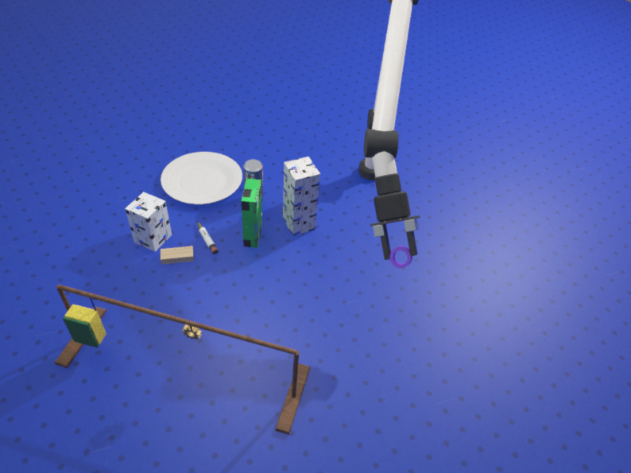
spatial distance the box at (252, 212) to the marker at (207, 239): 0.17 meters
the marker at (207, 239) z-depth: 1.43 meters
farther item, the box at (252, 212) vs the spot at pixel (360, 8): the spot at pixel (360, 8)
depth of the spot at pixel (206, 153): 1.68 meters
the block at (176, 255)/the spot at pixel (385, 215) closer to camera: the spot at pixel (385, 215)
